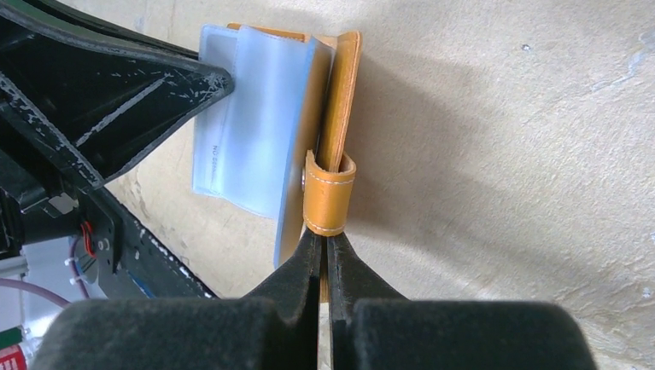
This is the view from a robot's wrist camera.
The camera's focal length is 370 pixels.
> distance from camera to pixel (368, 209)? Answer in centimetres.
Roughly 19.2 centimeters
> What is the distance between pixel (161, 97) and pixel (368, 209), measured point to point? Answer in centimetres.
Roughly 11.3 centimeters
> How far apart, point to point, are pixel (130, 85) and pixel (472, 200)? Answer in centimetres.
Roughly 15.6 centimeters
